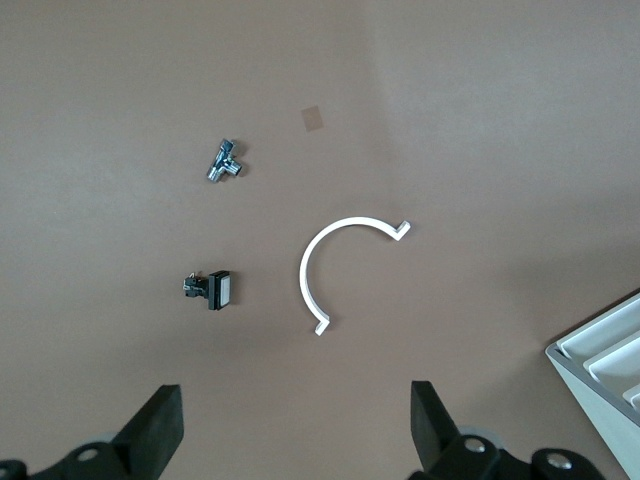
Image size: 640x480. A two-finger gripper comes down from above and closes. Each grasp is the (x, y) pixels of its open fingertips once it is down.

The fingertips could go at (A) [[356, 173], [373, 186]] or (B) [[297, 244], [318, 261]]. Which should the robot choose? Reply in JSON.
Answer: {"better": "B", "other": "misses"}

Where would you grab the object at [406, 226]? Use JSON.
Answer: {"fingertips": [[307, 234], [323, 247]]}

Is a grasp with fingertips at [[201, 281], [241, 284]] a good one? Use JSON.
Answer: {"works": true}

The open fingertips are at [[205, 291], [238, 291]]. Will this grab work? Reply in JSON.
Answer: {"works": true}

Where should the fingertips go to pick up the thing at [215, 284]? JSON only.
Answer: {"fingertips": [[206, 288], [237, 289]]}

